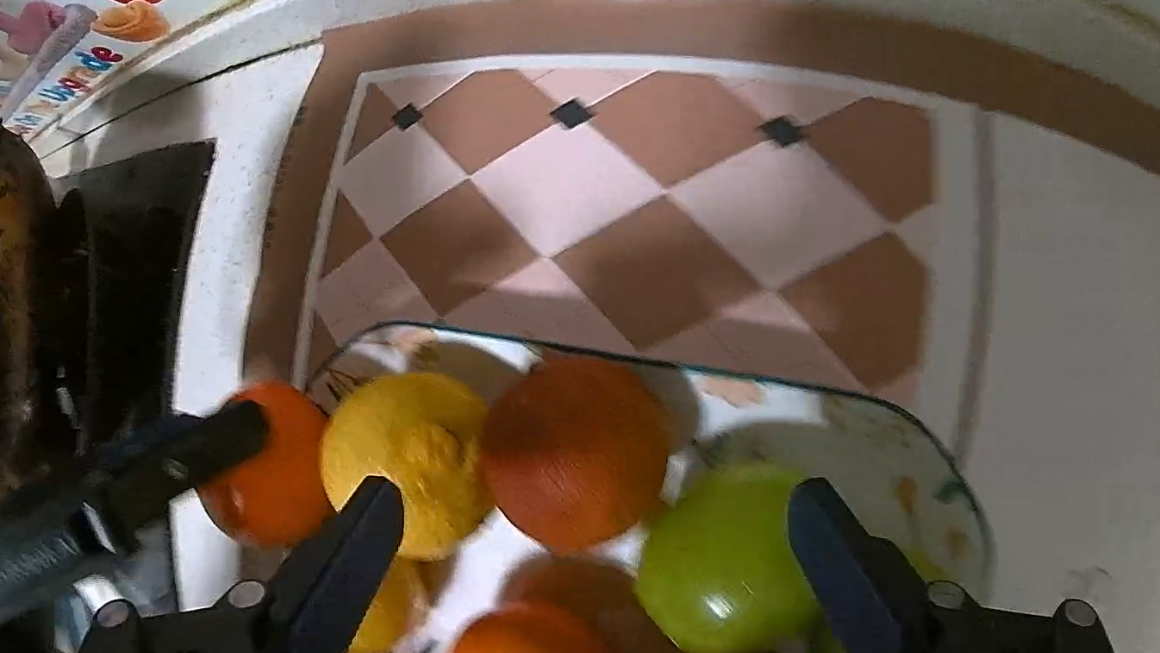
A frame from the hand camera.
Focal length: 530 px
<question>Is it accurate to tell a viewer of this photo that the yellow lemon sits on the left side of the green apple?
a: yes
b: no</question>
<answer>a: yes</answer>
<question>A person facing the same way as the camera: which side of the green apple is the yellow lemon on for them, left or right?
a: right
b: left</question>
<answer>b: left</answer>
